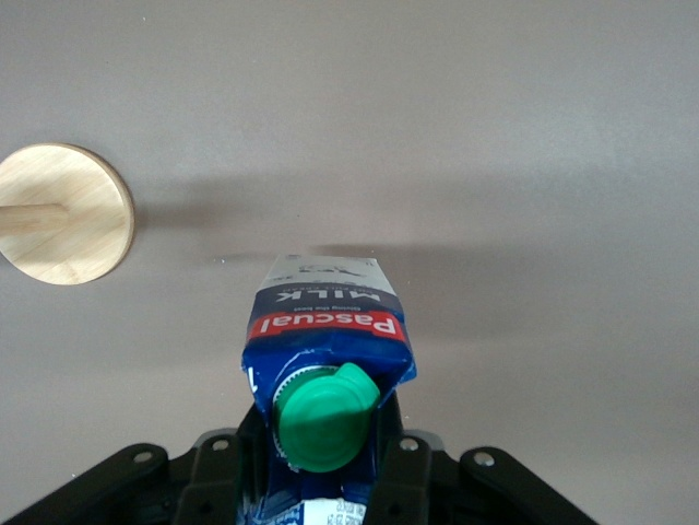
Between the carton at [329, 329] and the surface at [673, 196], the one closer to the camera is the carton at [329, 329].
Between the surface at [434, 410] and the surface at [105, 174], the one closer to the camera is the surface at [105, 174].
The surface at [424, 236] lies at roughly 38 centimetres from the camera.
